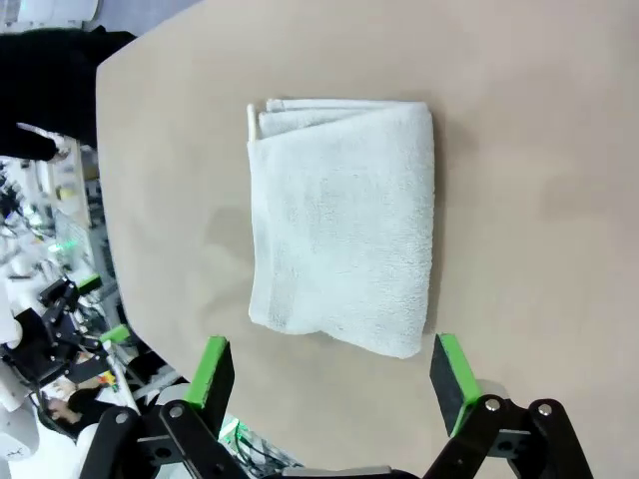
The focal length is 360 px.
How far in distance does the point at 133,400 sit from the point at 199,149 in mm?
1826

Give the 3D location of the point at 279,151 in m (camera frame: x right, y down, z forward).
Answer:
(-0.035, -0.079, 0.297)

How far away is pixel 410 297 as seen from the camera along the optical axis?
0.252m

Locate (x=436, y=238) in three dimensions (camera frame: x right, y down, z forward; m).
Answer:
(0.081, -0.005, 0.245)

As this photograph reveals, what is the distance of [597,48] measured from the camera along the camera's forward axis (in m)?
0.143

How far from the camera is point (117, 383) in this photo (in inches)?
65.41

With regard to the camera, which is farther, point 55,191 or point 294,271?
point 55,191

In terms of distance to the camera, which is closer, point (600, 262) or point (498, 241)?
point (600, 262)

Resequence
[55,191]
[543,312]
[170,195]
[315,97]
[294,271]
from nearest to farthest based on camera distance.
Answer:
[543,312] < [315,97] < [294,271] < [170,195] < [55,191]

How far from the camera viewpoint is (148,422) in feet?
0.285

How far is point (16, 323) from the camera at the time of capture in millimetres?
316

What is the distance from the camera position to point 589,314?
0.606ft

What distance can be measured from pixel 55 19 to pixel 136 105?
13.080 ft

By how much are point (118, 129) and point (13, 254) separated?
2202 mm

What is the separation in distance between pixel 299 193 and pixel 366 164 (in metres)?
0.071

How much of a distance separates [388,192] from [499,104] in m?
0.094

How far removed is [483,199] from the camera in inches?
8.54

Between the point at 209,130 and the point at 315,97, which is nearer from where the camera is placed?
the point at 315,97

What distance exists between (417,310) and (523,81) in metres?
0.172

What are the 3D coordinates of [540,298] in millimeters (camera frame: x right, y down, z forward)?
(144, 35, 206)

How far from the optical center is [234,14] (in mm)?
311

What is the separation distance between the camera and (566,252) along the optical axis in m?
0.189

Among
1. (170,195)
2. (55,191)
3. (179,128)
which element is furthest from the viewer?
(55,191)
